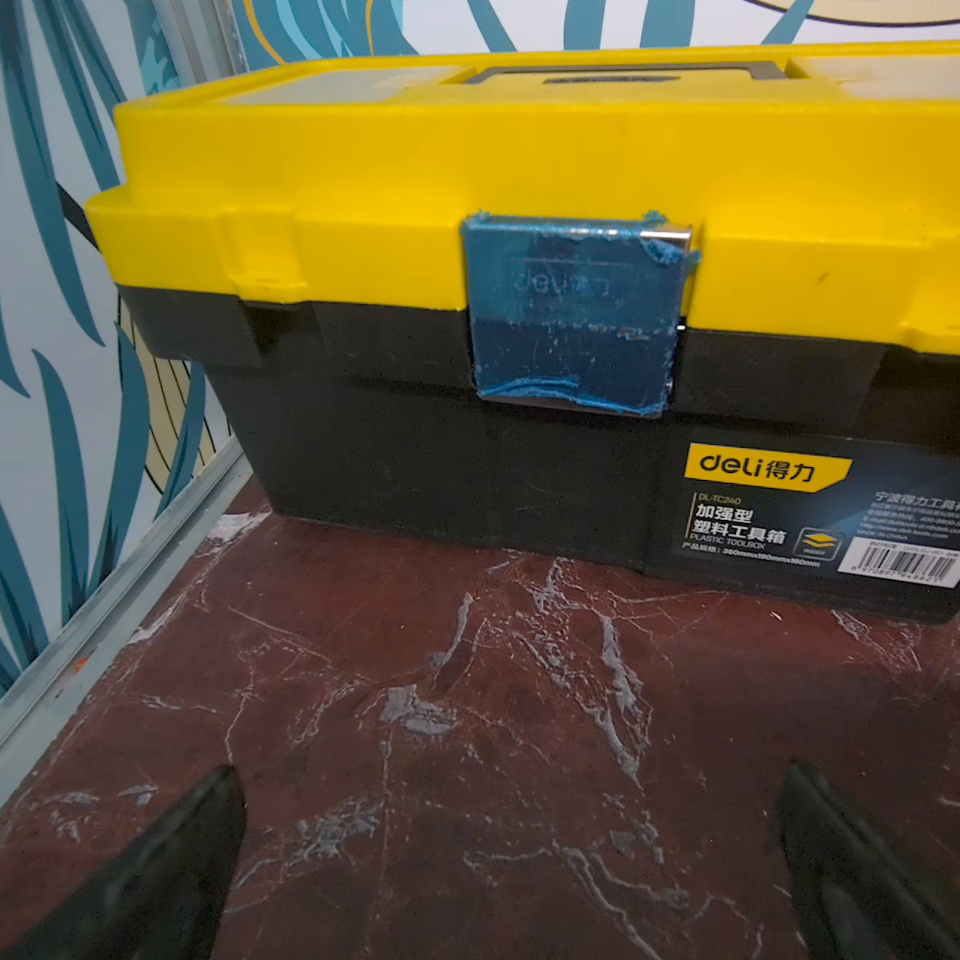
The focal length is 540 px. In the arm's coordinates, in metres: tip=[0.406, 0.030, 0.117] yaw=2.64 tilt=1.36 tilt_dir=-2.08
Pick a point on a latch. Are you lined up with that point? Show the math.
Latch: pixel (573, 318)
Going straight down, the gripper lands at: (510, 950)
Offset right in the image ≈ 0.020 m
Offset up in the image ≈ 0.113 m
Image right, in the arm's axes = (cos(yaw), sin(yaw)) = (cos(2.64), sin(2.64)) = (-0.877, 0.481)
Image up, in the arm's axes = (-sin(yaw), cos(yaw)) = (-0.481, -0.877)
Move = offset right × image right + offset up × image up = 0.020 × (-0.877, 0.481) + 0.113 × (-0.481, -0.877) = (-0.072, -0.089) m
Goal = tip + move = (0.406, 0.030) + (-0.072, -0.089) = (0.334, -0.059) m
Length of the move = √((-0.072)² + (-0.089)²) = 0.114 m
Lined up (within 0.02 m)? 0.114 ≥ 0.02, so no
